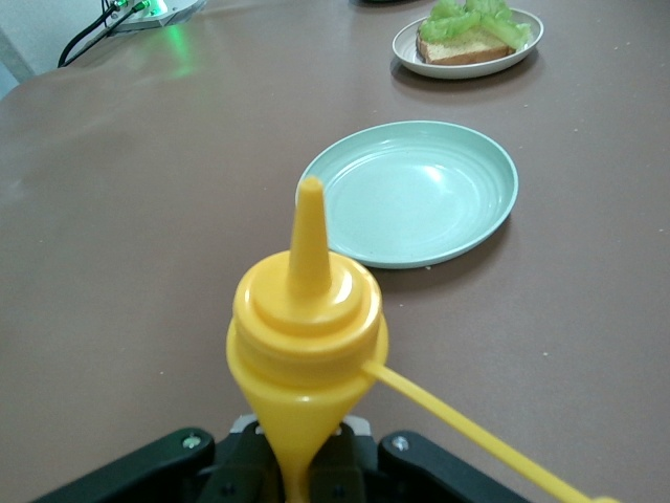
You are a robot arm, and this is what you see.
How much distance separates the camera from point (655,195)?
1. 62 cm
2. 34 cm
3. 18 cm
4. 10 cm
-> 2
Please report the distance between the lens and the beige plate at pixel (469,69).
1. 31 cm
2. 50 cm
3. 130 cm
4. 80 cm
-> 2
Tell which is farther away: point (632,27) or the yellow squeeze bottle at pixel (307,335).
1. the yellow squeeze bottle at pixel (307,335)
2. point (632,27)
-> 2
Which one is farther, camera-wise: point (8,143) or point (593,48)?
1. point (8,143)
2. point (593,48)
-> 1
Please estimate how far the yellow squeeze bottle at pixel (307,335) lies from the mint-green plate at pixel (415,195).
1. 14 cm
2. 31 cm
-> 2
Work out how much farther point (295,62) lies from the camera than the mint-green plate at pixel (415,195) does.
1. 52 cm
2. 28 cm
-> 2
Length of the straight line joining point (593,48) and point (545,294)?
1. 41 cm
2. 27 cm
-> 1
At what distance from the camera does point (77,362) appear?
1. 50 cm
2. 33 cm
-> 2
